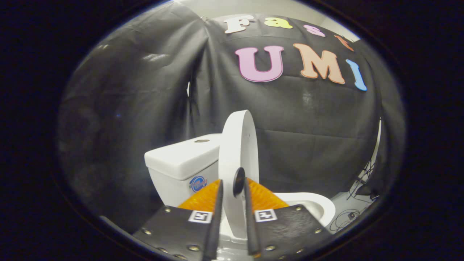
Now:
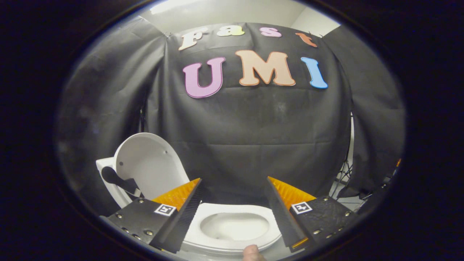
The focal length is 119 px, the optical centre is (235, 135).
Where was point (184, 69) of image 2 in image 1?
[237, 52]
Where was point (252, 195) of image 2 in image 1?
[297, 184]
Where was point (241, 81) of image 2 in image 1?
[302, 72]
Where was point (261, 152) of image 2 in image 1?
[315, 142]
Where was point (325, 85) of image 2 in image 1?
[365, 88]
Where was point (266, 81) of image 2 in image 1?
[323, 76]
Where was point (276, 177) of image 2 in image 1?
[321, 167]
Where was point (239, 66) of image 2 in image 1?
[298, 58]
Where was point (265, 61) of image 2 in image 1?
[320, 57]
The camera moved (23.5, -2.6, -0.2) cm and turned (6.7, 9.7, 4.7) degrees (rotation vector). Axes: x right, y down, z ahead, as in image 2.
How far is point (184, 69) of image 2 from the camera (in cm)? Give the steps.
Match in image 1: (237, 52)
Lens distortion: too large to triangulate
Estimated depth ≈ 72.8 cm
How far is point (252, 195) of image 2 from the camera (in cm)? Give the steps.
Match in image 1: (297, 184)
Lens distortion: too large to triangulate
Estimated depth ≈ 70.5 cm
